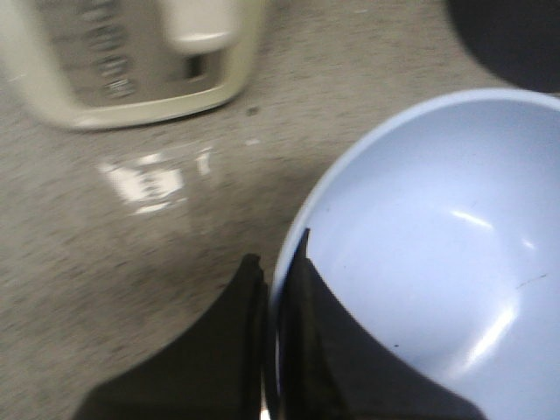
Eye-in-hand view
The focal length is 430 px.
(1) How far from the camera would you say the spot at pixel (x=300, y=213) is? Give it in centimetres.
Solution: 12.9 cm
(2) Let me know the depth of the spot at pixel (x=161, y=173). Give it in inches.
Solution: 11.2 in
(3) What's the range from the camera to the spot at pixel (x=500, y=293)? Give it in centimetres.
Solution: 17.1 cm
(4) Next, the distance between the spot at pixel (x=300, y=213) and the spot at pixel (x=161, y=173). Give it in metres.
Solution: 0.178 m
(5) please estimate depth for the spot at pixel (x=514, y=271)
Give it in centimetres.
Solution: 17.1 cm
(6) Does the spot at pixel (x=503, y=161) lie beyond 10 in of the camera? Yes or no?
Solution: no
